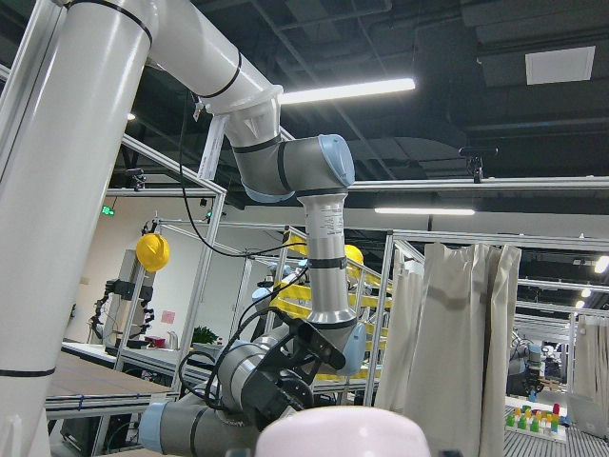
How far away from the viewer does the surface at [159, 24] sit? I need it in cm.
69.4
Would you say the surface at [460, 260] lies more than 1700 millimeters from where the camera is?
yep
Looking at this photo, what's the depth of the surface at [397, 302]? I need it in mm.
2449
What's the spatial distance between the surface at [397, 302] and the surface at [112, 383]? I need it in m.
1.469
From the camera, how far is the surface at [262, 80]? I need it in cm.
92.2
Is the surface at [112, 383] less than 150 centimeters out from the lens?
nope
